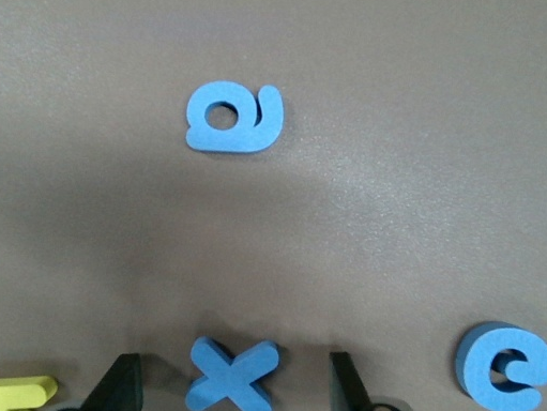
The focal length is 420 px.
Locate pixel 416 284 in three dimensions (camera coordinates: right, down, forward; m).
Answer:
(0.053, 0.029, 0.152)

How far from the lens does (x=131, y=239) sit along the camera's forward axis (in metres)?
0.15

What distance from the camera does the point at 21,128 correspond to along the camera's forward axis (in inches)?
5.82

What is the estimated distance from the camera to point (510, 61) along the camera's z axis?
0.15m

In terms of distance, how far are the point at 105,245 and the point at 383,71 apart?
11.9 cm

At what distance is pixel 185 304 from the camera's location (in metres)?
0.15

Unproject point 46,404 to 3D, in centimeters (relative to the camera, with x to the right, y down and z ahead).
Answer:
(-8.6, 7.5, 15.1)

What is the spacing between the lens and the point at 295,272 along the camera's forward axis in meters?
0.15

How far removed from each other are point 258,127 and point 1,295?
0.373 ft

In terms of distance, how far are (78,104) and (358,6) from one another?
10.6 centimetres

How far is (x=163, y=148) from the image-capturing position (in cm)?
14.9

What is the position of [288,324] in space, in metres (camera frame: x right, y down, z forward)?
(0.005, 0.044, 0.152)

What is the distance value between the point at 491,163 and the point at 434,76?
0.04m

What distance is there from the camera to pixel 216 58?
0.488 feet

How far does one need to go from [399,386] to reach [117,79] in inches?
6.04

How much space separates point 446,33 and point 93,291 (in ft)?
0.52

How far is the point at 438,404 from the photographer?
15.4cm

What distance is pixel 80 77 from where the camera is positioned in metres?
0.15
